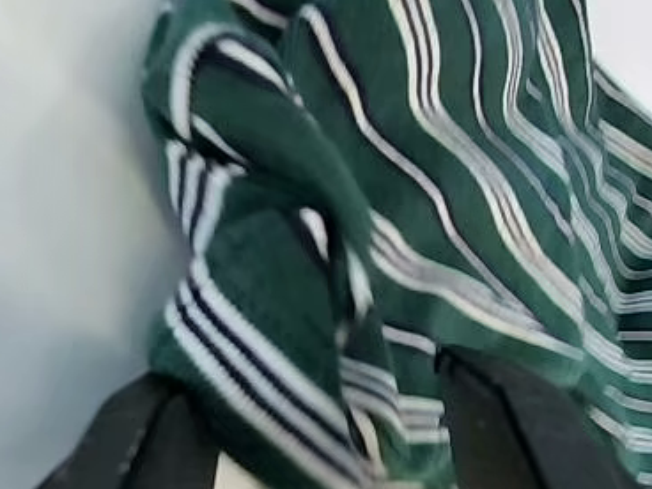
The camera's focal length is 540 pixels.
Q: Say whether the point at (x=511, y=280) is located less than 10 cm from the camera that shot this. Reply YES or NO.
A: NO
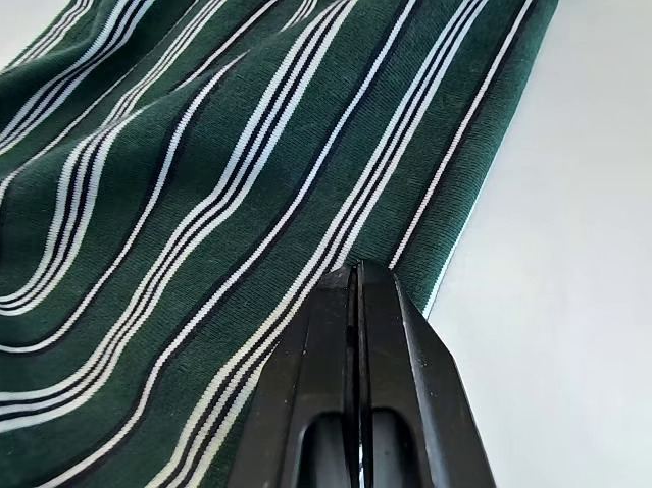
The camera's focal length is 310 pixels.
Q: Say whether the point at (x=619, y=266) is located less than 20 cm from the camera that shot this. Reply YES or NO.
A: YES
